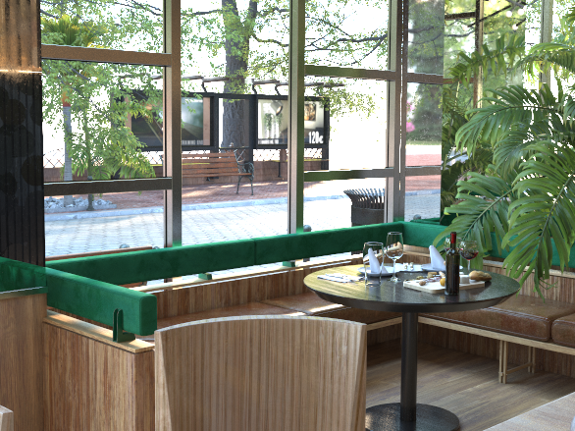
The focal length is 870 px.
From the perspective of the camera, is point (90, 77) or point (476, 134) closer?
point (90, 77)

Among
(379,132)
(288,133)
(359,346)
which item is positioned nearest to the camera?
(359,346)

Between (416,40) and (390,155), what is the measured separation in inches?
33.3

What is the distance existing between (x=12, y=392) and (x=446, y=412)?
2.18m

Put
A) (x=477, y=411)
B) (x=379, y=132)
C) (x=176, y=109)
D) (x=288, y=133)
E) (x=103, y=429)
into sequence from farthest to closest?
(x=379, y=132), (x=288, y=133), (x=176, y=109), (x=477, y=411), (x=103, y=429)

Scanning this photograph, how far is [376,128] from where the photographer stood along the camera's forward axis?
6.24 m

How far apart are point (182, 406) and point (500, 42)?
520 cm

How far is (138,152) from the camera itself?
16.2 ft

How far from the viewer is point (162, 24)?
496 cm

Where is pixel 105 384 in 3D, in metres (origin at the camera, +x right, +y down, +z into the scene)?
(-0.76, 0.71, 3.76)

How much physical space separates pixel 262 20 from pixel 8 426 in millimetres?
4383

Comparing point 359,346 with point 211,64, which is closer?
point 359,346

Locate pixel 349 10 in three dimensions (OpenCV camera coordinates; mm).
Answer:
(427, -1410, 5953)

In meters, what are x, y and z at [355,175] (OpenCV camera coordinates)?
(0.48, -0.28, 6.05)

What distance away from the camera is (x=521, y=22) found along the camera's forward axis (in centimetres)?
660

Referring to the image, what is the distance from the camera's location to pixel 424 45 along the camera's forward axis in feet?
20.1

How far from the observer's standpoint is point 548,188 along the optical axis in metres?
5.18

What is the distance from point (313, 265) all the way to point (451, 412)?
1463mm

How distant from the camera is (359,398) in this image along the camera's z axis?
6.28 ft

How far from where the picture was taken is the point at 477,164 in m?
6.37

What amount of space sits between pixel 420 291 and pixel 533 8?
4.24m

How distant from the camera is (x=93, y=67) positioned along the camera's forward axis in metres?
4.70

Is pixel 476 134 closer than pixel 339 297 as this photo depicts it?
No
